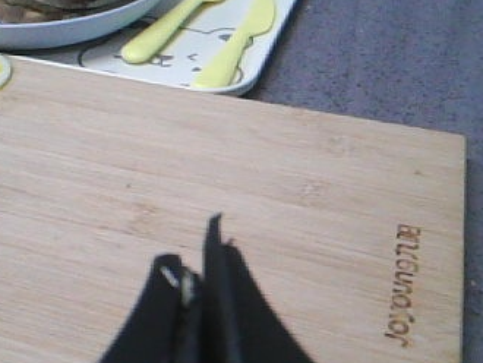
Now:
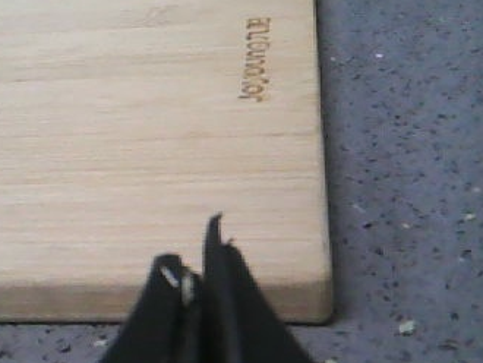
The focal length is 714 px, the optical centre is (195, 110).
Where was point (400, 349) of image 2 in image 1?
out of view
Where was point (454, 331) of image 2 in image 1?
out of view
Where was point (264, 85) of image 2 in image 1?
[409, 325]
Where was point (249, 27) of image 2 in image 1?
[399, 236]
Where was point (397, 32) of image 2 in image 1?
out of view
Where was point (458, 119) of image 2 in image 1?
out of view
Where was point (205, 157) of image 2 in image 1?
out of view
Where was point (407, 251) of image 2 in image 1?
out of view
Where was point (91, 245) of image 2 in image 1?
out of view
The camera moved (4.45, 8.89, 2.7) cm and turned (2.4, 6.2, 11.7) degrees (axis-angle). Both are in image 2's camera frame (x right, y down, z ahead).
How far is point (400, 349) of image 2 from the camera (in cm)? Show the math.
Match in image 1: out of view, so can't triangulate
Estimated depth ≈ 17.7 cm
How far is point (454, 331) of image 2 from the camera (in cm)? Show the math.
Match in image 1: out of view, so can't triangulate
Estimated depth ≈ 18.0 cm
